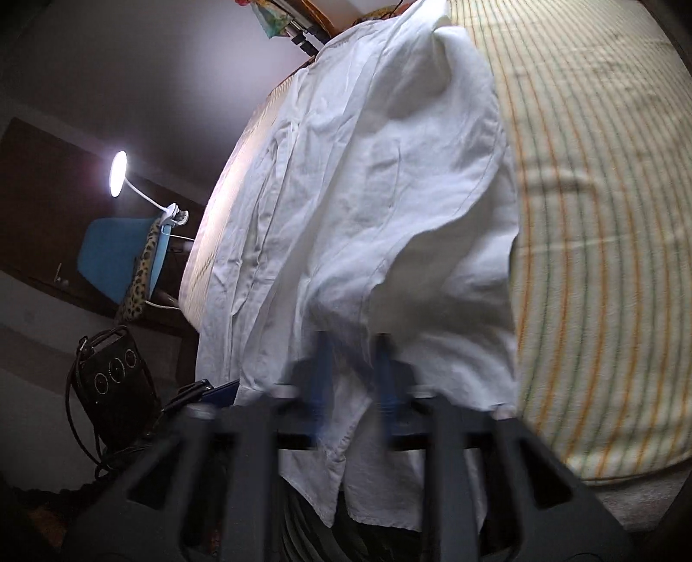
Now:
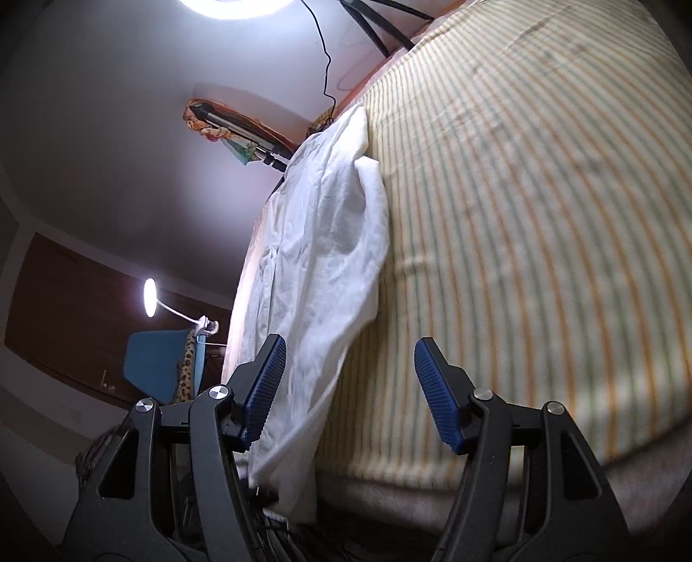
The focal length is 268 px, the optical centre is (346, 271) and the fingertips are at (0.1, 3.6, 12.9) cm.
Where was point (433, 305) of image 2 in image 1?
[606, 242]
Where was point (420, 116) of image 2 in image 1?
[553, 37]
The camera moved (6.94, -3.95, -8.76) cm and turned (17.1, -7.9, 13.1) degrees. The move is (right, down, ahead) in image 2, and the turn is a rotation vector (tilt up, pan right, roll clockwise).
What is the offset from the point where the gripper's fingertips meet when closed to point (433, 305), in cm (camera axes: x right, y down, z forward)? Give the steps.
In image 1: (606, 242)
Lens distortion: too large to triangulate
Depth by eye ~ 15.0 cm
Right of the camera ~ 5.1 cm
Down from the camera ~ 2.0 cm
From the fingertips = (right, down, depth) - fingertips = (5.1, 2.0, 15.0) - (0.1, 3.6, 12.9) = (5.0, -1.6, 2.1) cm
Between the fingers? no
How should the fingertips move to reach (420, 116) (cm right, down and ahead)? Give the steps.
In image 1: (553, 37)
Lens distortion: too large to triangulate
Depth by eye ~ 21.9 cm
Right of the camera ~ 7.1 cm
Down from the camera ~ -15.0 cm
From the fingertips = (right, down, depth) - fingertips = (7.1, -15.0, 21.9) - (0.1, 3.6, 12.9) = (7.0, -18.6, 9.0) cm
Between the fingers? no
